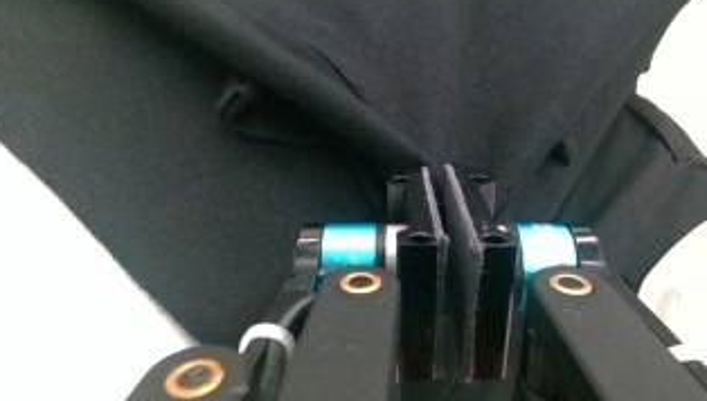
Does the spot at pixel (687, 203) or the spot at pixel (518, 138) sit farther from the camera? the spot at pixel (687, 203)
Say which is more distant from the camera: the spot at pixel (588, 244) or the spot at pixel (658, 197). the spot at pixel (658, 197)
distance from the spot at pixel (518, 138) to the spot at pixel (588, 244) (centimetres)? 9.6 cm
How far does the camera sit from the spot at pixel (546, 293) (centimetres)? 6.9 cm
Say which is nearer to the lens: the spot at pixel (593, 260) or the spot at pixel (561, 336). the spot at pixel (561, 336)
